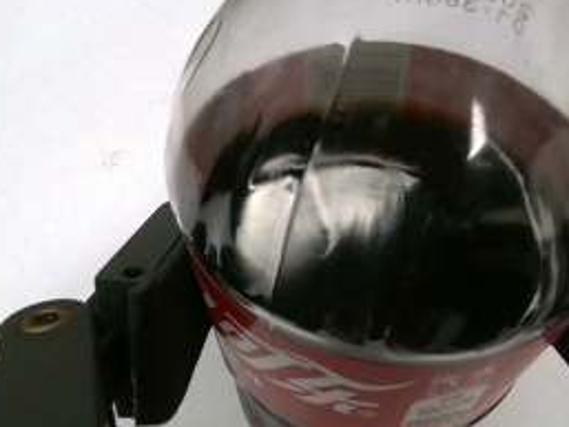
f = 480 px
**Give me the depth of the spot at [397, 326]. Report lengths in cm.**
Approximately 6.3 cm.

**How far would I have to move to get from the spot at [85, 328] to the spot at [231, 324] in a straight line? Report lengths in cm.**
approx 2.1 cm

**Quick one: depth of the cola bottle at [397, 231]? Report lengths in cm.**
The depth is 6.6 cm.

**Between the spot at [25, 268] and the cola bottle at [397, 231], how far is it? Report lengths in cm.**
That's roughly 18.1 cm.

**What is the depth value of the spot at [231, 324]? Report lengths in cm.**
Maybe 7.7 cm.

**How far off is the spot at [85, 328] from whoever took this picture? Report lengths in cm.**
About 7.2 cm.

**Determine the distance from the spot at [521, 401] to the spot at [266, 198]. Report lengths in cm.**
Estimated: 14.5 cm.

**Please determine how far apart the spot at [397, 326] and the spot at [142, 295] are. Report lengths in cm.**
My estimate is 3.8 cm.

